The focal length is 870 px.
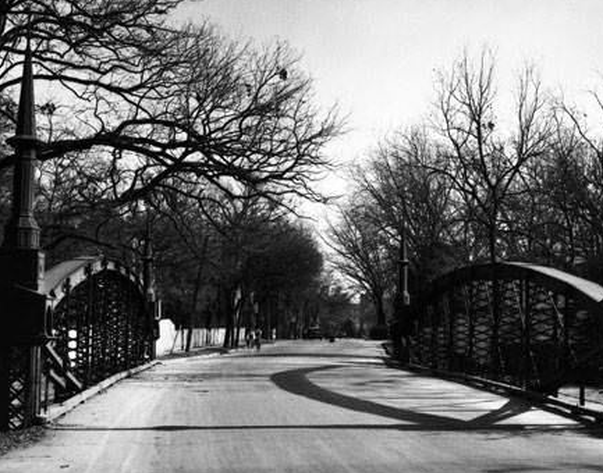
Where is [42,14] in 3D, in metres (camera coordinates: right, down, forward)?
(-6.06, -5.19, 21.00)

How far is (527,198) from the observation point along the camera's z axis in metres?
43.1

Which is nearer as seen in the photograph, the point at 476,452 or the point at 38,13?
the point at 476,452

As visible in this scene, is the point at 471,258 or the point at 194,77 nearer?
the point at 194,77

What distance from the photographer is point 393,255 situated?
183 feet

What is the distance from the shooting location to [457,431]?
12.4 m

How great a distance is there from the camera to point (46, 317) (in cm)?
1246

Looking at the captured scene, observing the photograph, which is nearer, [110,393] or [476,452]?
[476,452]

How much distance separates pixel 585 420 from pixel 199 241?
37041mm

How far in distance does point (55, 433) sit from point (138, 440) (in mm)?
1388

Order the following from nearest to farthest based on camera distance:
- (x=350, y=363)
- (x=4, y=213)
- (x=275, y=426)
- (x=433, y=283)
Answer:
(x=275, y=426) < (x=433, y=283) < (x=350, y=363) < (x=4, y=213)

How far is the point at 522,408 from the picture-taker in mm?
15749

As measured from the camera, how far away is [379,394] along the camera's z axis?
18.3 metres

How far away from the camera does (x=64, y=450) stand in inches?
413

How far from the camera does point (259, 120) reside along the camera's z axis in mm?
21761

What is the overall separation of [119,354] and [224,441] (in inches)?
555

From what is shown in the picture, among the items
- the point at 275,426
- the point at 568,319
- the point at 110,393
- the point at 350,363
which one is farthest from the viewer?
the point at 350,363

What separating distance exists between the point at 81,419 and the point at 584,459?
7689 millimetres

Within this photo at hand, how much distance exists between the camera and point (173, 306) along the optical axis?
6583cm

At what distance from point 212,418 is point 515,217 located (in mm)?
31514

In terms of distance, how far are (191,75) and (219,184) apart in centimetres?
290

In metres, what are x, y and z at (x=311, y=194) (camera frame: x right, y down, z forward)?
(0.24, -1.04, 21.64)

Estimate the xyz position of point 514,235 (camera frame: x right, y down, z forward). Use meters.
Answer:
(10.16, -0.03, 41.45)
